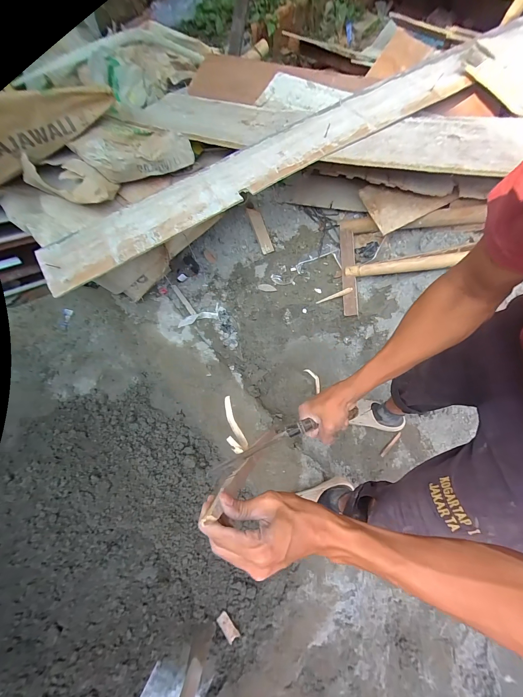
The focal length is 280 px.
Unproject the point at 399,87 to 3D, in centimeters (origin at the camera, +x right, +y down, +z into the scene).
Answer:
(51.8, -98.2, 104.8)

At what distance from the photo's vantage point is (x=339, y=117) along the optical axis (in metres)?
1.024

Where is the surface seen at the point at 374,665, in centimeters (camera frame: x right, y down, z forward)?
(35.5, 99.7, 87.8)

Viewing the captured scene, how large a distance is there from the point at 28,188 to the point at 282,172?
2.885 feet

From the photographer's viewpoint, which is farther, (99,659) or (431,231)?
(431,231)

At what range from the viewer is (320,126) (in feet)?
3.288

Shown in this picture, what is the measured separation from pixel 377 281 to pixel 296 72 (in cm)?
99.3

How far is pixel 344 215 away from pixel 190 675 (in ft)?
5.472

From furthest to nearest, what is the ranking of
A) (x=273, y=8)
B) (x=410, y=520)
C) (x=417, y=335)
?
(x=273, y=8) → (x=410, y=520) → (x=417, y=335)

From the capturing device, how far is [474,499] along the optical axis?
1.400 ft

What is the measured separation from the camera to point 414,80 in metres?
1.052

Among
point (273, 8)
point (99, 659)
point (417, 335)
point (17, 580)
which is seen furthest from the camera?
point (273, 8)

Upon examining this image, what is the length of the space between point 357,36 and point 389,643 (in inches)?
119.03

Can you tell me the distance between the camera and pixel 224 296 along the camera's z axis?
50.87 inches

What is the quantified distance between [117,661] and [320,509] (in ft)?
3.310

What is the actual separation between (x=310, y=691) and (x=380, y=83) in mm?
2047

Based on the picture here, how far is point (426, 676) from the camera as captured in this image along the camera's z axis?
89.5 centimetres

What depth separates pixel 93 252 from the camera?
87.9cm

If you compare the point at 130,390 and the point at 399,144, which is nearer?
the point at 399,144

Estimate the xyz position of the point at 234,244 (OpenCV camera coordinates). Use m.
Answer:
(-0.126, -0.491, 1.320)

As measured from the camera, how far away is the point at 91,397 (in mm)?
1136

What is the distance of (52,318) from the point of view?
44.83 inches
